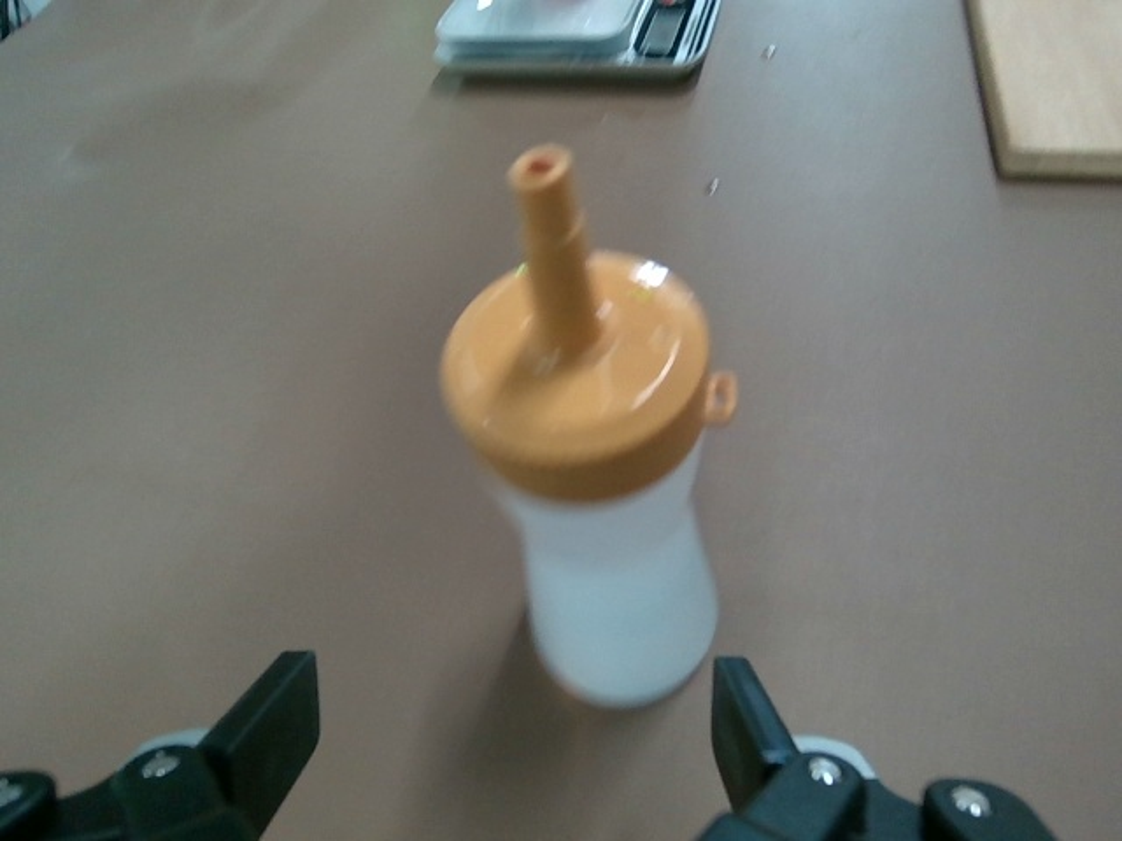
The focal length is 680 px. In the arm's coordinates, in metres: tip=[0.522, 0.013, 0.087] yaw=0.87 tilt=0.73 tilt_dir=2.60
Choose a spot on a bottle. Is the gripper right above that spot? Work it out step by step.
Bottle: pixel (582, 393)
Where the gripper would land: (572, 737)
Gap right in the image ≈ 0.024 m
Gap up in the image ≈ 0.035 m
Image right, in the arm's axes = (cos(yaw), sin(yaw)) = (cos(0.87), sin(0.87)) = (0.645, 0.764)
Image up, in the arm's axes = (-sin(yaw), cos(yaw)) = (-0.764, 0.645)
Move = gap right × image right + gap up × image up = 0.024 × (0.645, 0.764) + 0.035 × (-0.764, 0.645) = (-0.011, 0.041) m
New position = tip + move = (0.522, 0.013) + (-0.011, 0.041) = (0.511, 0.054) m
Distance to move = √((-0.011)² + 0.041²) = 0.042 m
Lined up (within 0.02 m)? 0.042 ≥ 0.02, so no
